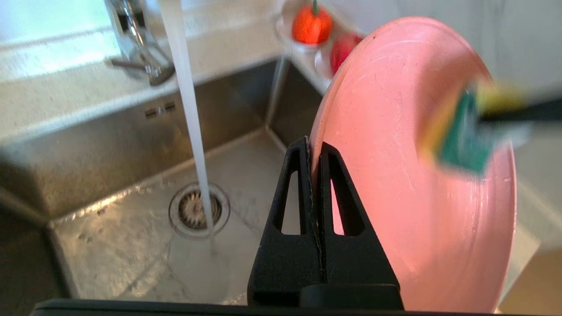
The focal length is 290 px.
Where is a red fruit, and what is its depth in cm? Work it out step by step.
Location: (348, 41)
Opposite edges: (330, 63), (353, 34)
Size in pixels = sqrt((353 - 330)**2 + (63 - 34)**2) = 37 px
Actual size ~ 6.9 cm
Distance from the camera = focal length * actual size / size in pixels = 290 * 6.9 / 37 = 54.1 cm
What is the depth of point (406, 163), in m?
0.20
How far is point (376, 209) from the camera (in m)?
0.18
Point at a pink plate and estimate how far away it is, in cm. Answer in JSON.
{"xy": [441, 212], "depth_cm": 21.5}
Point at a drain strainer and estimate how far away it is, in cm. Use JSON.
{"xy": [186, 212], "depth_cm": 56.4}
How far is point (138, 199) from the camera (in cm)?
55.5
